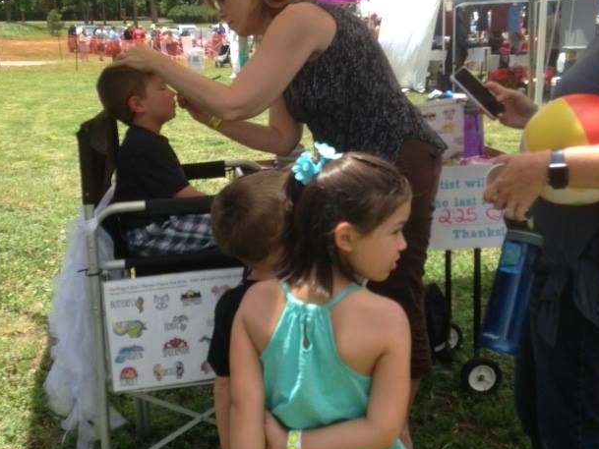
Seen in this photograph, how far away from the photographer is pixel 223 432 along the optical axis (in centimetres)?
186

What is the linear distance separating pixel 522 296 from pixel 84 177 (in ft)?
4.90

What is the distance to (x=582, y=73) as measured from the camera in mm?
1747

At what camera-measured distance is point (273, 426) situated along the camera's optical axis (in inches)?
62.6

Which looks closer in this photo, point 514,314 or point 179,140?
point 514,314

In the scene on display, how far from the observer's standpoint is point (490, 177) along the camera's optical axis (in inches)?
70.8

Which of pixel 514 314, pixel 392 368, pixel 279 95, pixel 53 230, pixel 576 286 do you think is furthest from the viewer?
pixel 53 230

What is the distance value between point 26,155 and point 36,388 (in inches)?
247

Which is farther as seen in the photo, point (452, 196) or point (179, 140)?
point (179, 140)

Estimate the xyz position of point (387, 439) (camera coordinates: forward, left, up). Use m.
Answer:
(1.53, -0.17, -0.41)

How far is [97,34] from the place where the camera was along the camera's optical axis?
103 feet

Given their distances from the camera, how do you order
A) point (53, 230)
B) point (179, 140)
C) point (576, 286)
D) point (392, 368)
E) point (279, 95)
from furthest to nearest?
point (179, 140), point (53, 230), point (279, 95), point (576, 286), point (392, 368)

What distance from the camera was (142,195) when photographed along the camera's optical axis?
2487 millimetres

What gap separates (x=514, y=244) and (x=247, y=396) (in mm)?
1178

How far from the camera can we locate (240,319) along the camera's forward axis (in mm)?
1593

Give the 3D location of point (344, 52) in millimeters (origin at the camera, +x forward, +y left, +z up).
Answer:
(2107, -119, 454)

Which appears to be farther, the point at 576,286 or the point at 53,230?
the point at 53,230

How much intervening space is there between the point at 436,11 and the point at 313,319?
14819 mm

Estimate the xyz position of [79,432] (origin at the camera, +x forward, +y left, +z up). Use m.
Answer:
(2.67, 0.74, -0.70)

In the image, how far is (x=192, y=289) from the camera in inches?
88.9

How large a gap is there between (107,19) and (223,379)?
5008cm

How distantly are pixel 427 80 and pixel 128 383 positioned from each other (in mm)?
14914

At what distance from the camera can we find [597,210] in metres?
1.77
